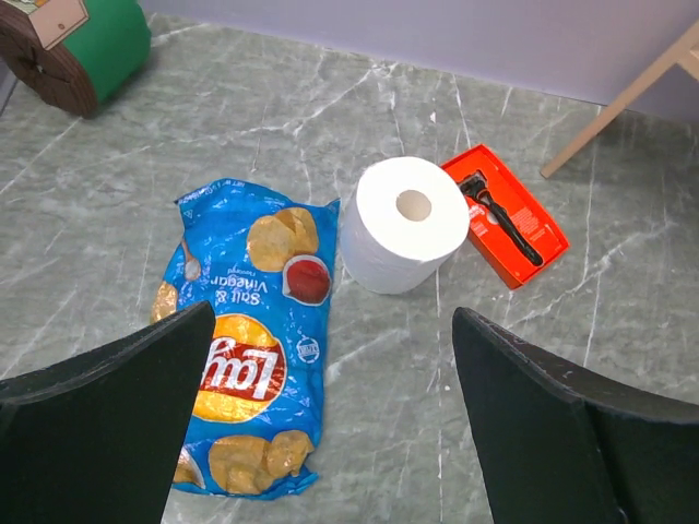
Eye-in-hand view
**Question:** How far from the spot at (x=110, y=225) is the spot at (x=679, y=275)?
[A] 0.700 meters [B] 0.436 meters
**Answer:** [A]

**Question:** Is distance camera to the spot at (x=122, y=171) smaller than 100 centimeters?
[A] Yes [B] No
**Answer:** [A]

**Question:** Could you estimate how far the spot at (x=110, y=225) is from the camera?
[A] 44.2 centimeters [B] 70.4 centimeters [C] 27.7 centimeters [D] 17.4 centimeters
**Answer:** [A]

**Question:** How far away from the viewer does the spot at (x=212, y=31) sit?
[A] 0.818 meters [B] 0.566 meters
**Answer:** [B]

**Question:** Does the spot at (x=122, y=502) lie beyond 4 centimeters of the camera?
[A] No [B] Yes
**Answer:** [B]

